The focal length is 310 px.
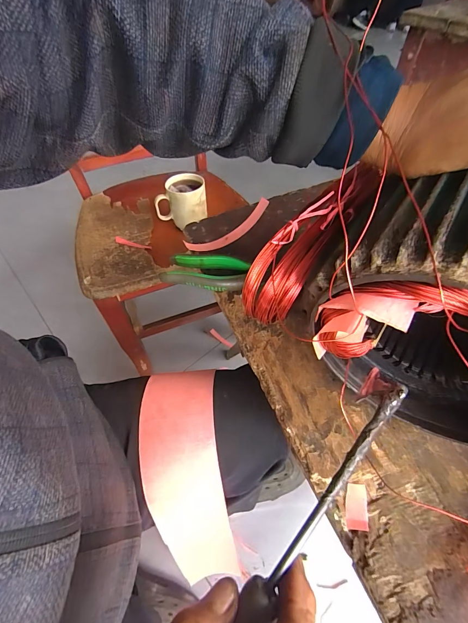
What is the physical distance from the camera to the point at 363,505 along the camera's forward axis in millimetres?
242

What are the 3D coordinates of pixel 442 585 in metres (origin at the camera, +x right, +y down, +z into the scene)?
(0.140, 0.183, 0.208)

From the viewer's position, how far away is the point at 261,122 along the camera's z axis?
0.675ft

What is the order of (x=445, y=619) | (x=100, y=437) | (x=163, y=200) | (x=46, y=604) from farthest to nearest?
1. (x=163, y=200)
2. (x=100, y=437)
3. (x=445, y=619)
4. (x=46, y=604)

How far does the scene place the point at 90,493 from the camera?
0.919 feet

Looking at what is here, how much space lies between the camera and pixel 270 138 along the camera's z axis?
222 mm

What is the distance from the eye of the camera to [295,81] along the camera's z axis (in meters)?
0.19

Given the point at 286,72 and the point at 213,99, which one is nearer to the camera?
the point at 286,72

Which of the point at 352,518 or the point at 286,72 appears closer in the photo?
the point at 286,72

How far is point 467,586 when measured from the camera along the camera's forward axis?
20.6 cm

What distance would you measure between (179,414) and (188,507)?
0.12 metres

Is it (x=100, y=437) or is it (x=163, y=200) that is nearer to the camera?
(x=100, y=437)

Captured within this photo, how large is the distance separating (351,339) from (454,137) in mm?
154

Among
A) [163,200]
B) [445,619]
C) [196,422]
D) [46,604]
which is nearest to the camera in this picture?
[46,604]

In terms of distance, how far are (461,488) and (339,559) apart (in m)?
0.63

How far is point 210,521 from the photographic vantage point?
1.316ft

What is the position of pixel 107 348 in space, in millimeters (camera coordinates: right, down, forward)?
(-462, 134, 1132)

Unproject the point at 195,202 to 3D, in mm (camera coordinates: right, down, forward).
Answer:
(-82, -233, 656)

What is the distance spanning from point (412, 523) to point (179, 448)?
0.24 meters

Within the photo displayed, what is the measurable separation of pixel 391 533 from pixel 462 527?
2.03 inches

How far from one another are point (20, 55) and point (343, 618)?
3.120ft

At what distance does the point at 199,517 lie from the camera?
39.8cm

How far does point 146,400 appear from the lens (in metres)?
0.40
